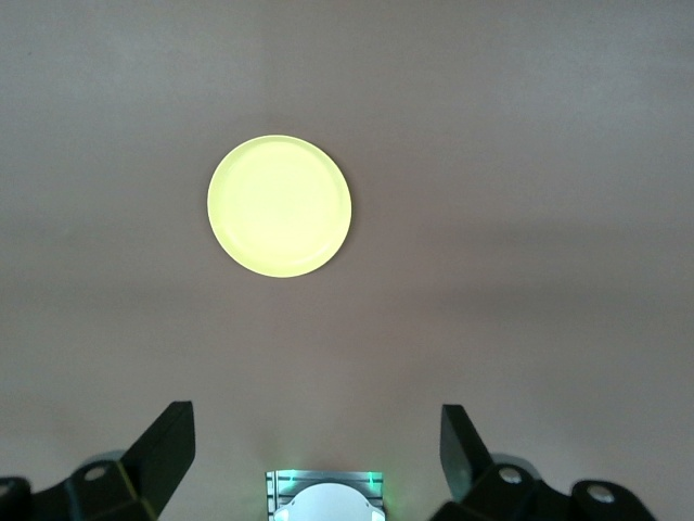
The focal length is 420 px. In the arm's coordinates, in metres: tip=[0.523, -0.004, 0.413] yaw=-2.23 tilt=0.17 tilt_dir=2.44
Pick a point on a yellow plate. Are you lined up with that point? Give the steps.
Yellow plate: at (278, 195)
Spot straight below the gripper: (340, 221)
Gap right in the picture ~ -0.081 m
Gap up in the picture ~ 0.034 m
Picture right, in the arm's axes = (cos(yaw), sin(yaw)) = (cos(-2.23), sin(-2.23)) = (-0.612, -0.790)
Picture up, in the arm's axes = (-sin(yaw), cos(yaw)) = (0.790, -0.612)
Move = gap right * picture right + gap up * picture up = -0.081 * (-0.612, -0.790) + 0.034 * (0.790, -0.612) = (0.076, 0.043) m
New position = tip + move = (0.523, -0.004) + (0.076, 0.043) = (0.599, 0.039) m
Distance to move = sqrt(0.076**2 + 0.043**2) = 0.087 m
Lined up (within 0.02 m)? 0.087 >= 0.02, so no
